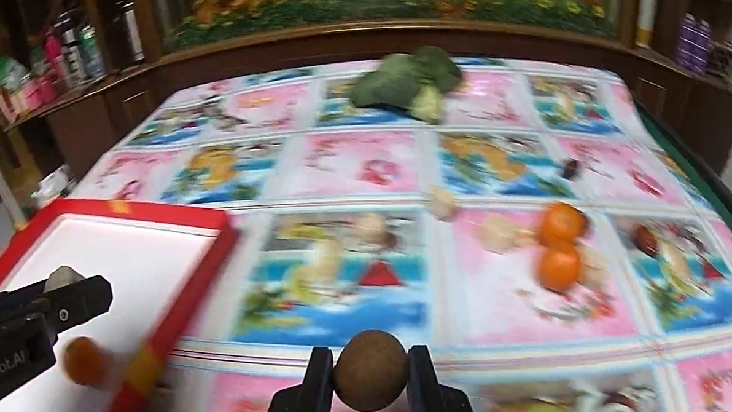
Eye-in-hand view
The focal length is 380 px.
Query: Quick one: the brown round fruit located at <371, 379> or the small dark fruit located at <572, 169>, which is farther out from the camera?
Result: small dark fruit
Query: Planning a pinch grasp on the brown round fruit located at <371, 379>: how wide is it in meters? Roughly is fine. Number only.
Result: 0.02
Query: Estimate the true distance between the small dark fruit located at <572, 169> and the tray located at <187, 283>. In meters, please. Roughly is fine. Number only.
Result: 0.33
